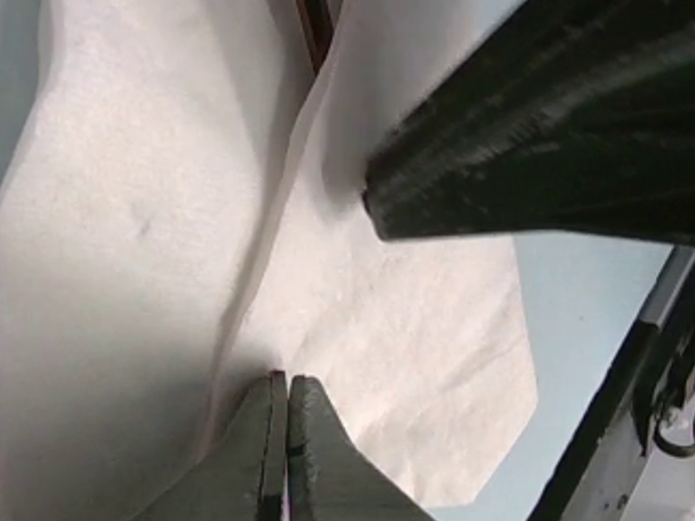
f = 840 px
[request] how far away is pixel (571, 380) from the napkin seen at (136, 183)
[reply] about 25.9 centimetres
[request] What's the distance from my viewpoint to pixel (402, 275)?
[reply] about 17.4 centimetres
[request] please estimate depth for pixel (580, 112)
[reply] about 11.2 centimetres
[request] does pixel (548, 118) exceed 9 centimetres in distance from the camera
[reply] yes
[request] What depth would a depth sensor at the camera report for the napkin seen at (136, 183)?
[reply] about 11.2 centimetres
[request] I need to know: is pixel (5, 406) nearer the camera than pixel (571, 380) is?
[reply] yes
